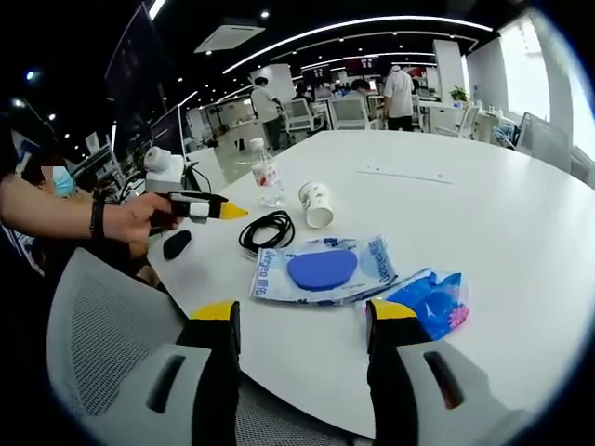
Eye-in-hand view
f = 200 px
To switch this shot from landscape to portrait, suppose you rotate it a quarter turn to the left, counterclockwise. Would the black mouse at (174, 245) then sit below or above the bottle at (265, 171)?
below

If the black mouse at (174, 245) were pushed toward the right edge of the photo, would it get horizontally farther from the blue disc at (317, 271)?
no

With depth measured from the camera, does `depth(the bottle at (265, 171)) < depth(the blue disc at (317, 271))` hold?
no

